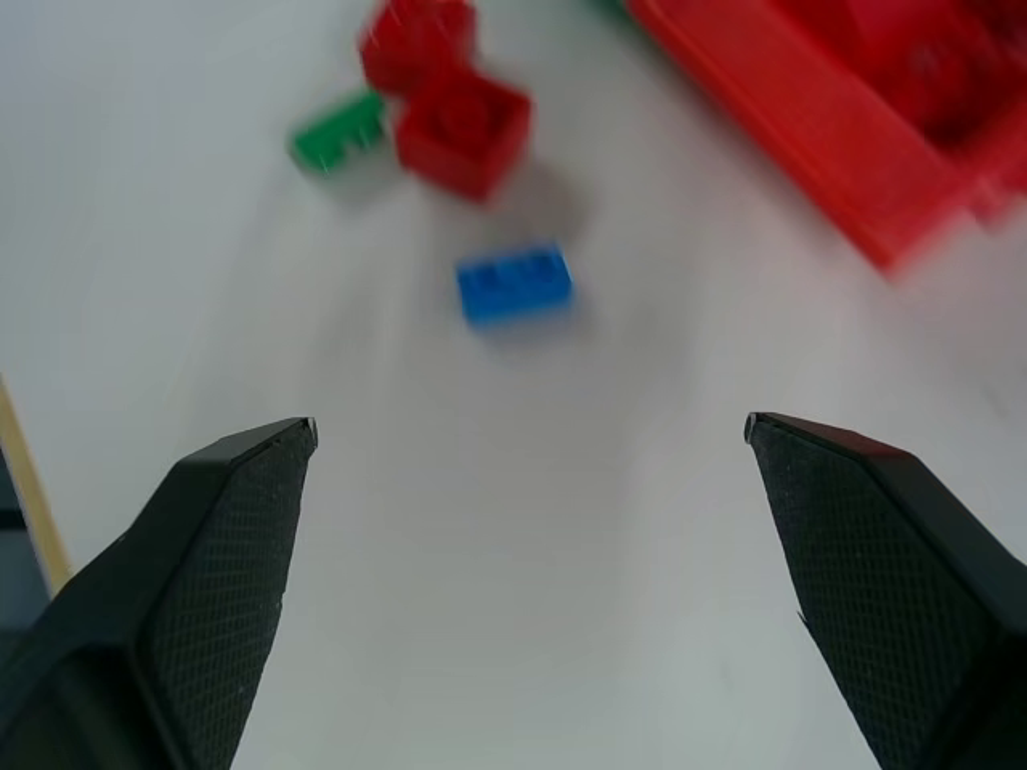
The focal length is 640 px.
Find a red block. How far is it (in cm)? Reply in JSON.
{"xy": [461, 135], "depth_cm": 19.3}
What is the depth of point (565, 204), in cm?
21.0
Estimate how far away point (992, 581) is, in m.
0.059
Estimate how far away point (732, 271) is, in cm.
20.0
